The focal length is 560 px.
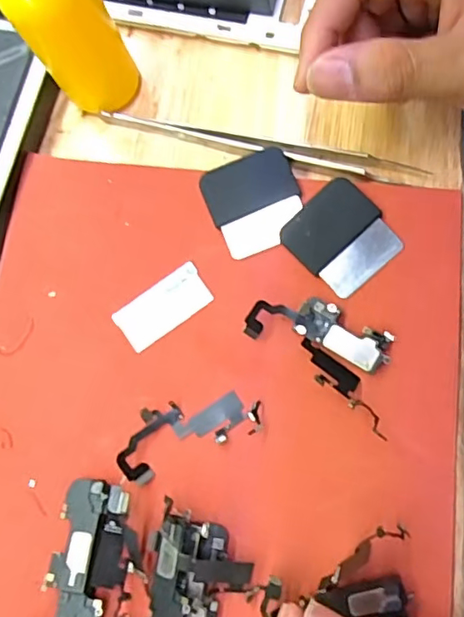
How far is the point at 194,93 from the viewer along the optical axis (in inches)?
10.45

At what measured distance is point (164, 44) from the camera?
272mm

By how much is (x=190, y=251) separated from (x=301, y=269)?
48 mm

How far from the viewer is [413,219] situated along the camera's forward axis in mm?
231

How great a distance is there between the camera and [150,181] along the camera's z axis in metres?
0.252

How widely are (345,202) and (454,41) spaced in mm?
74

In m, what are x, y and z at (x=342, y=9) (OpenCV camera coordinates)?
(0.041, -0.111, 0.198)

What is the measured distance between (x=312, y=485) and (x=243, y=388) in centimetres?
4.6

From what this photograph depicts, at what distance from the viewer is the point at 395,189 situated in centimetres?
23.6

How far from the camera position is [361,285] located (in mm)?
228

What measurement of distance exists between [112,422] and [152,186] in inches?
4.01

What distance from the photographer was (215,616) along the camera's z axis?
8.27 inches

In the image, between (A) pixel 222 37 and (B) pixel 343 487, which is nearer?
(B) pixel 343 487

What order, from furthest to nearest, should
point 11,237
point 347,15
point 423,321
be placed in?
point 11,237 → point 423,321 → point 347,15

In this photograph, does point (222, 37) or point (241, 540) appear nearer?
point (241, 540)

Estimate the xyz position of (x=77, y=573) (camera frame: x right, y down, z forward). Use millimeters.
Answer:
(-54, 95, 212)

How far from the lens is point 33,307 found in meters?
0.246

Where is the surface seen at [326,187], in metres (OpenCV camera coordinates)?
(0.041, -0.052, 0.235)

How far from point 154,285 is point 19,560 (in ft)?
0.382

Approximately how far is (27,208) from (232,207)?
0.091 m

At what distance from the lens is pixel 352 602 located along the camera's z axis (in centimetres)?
19.8

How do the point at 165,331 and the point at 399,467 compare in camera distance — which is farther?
the point at 165,331

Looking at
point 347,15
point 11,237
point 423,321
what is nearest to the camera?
point 347,15
